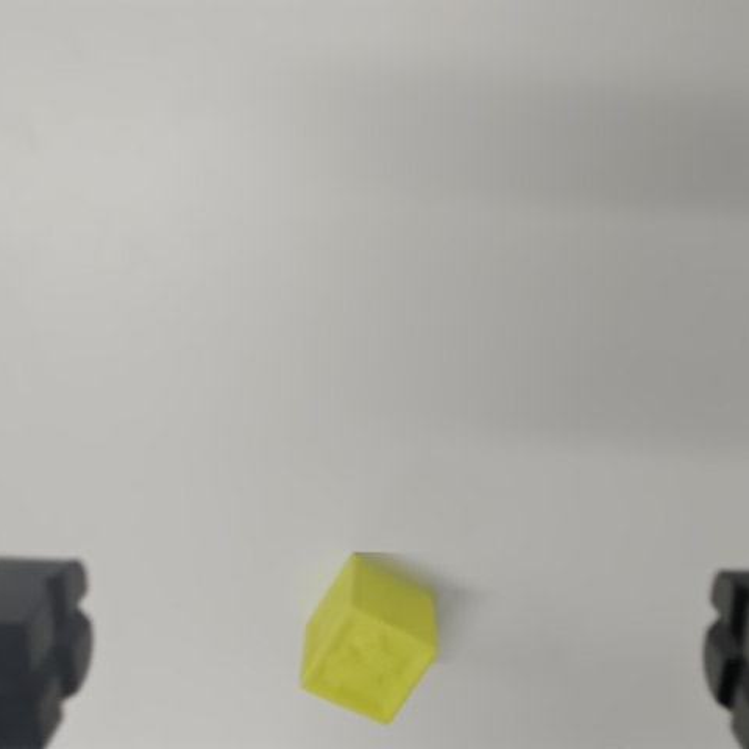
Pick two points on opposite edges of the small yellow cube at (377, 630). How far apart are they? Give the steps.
Physical size ≈ 8.4 cm
Edge pixels: (336, 704), (411, 569)
Apparent size = √((411 - 336)² + (704 - 569)²) = 154 px
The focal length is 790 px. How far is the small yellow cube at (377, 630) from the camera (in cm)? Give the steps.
Distance = focal length · physical size / apparent size = 790 · 8.4 / 154 = 43.1 cm
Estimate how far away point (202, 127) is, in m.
0.380
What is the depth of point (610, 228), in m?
0.401
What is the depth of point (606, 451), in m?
0.440
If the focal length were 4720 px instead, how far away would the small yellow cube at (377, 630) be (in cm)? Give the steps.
Distance = focal length · physical size / apparent size = 4720 · 8.4 / 154 = 257.5 cm
